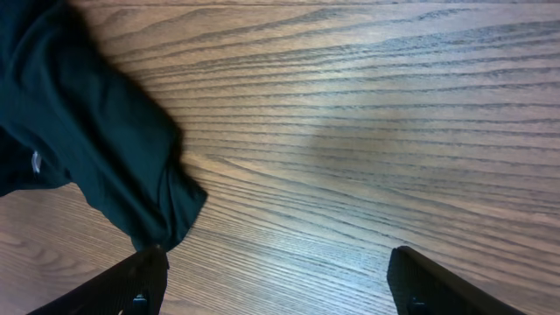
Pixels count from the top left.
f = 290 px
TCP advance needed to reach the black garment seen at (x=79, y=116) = 16.5 cm
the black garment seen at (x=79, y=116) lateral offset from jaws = 17.5 cm to the left
